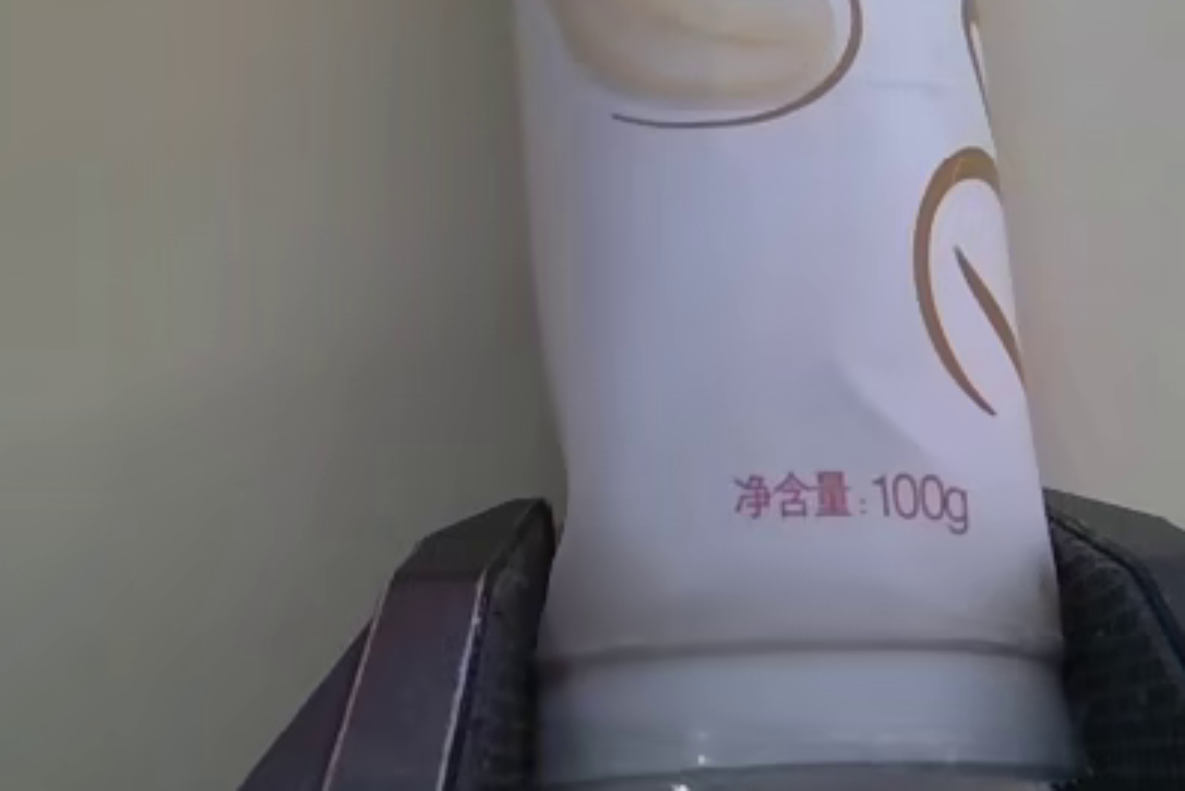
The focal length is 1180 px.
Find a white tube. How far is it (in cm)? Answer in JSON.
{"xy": [804, 634], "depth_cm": 7.9}
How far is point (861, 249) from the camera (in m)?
0.086
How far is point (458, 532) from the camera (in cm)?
8.8
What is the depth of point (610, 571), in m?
0.083
